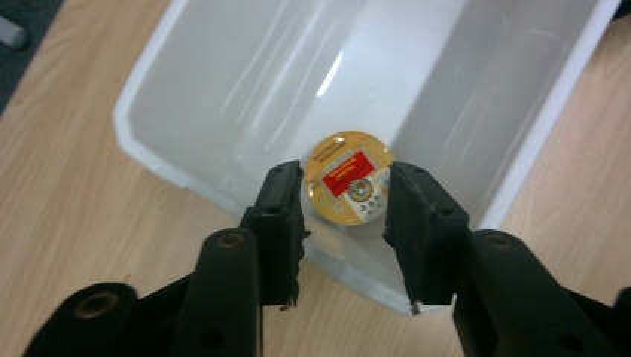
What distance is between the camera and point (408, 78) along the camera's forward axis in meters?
0.267

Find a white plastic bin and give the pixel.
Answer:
(223, 95)

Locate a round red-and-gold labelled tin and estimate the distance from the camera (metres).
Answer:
[347,176], 0.229 metres

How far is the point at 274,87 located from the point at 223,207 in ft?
0.541

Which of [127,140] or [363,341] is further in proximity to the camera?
[363,341]

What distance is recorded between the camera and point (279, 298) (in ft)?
0.278

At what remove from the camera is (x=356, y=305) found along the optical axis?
0.255 meters

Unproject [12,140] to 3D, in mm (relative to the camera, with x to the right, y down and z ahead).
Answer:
(-293, -37, 311)

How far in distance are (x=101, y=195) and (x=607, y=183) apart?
0.417 m

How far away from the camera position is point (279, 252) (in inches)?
3.20

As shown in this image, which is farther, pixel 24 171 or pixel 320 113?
pixel 24 171

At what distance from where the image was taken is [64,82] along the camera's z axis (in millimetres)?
309

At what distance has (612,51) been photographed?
24.8 cm

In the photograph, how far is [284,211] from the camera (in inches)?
3.18

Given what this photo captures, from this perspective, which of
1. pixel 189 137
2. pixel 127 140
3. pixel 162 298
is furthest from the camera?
pixel 189 137

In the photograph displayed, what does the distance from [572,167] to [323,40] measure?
8.71 inches

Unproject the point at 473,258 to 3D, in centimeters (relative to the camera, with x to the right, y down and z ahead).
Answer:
(3.4, 1.7, 6.8)

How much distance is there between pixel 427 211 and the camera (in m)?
0.078

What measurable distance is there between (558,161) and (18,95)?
0.486m
